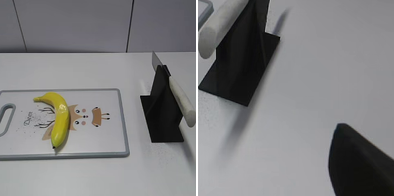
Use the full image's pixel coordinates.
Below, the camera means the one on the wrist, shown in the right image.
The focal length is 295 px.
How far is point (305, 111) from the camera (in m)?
0.415
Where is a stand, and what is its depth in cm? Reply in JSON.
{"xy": [241, 57], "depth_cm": 40.1}
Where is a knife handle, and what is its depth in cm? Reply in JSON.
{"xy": [224, 21], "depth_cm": 30.2}
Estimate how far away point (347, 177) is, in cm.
10.4
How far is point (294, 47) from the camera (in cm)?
49.2
